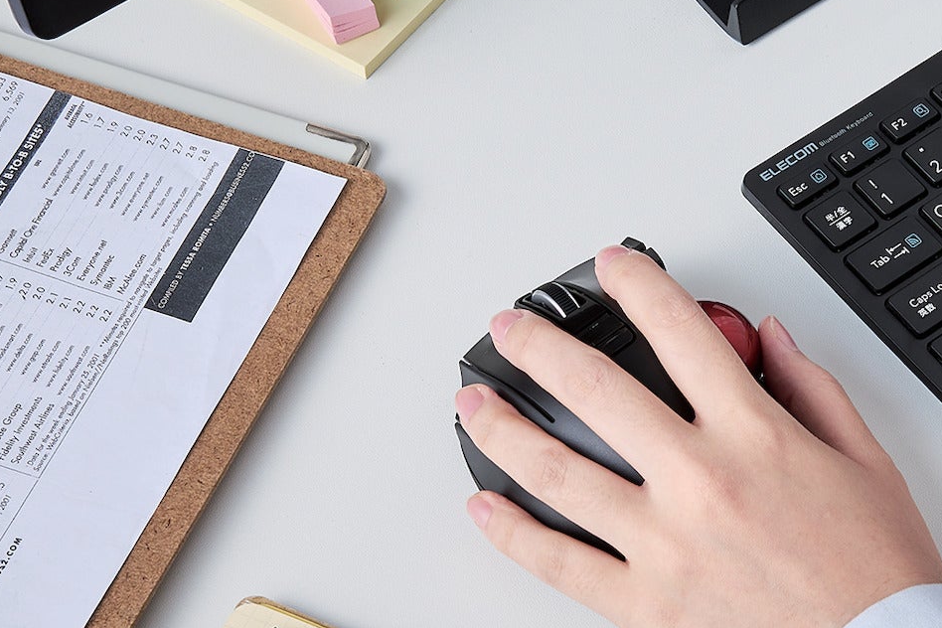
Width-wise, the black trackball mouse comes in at 3.3 inches.
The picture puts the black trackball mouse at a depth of 25.3 inches.
